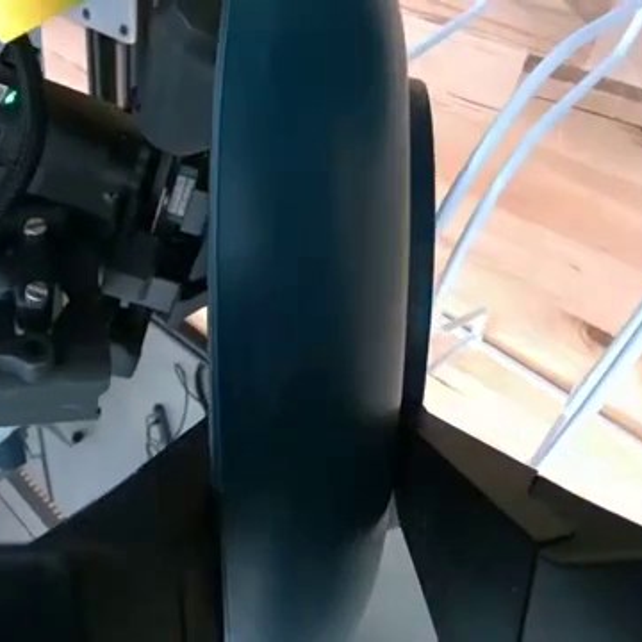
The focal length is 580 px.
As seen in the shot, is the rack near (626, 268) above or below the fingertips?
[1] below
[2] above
2
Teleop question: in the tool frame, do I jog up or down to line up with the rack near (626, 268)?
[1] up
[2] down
2
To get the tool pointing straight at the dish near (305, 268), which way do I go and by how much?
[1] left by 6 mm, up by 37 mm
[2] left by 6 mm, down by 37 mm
1
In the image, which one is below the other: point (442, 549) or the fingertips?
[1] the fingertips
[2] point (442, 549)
2
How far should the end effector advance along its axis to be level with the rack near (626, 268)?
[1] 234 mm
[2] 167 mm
1
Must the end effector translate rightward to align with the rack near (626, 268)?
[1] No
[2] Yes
2
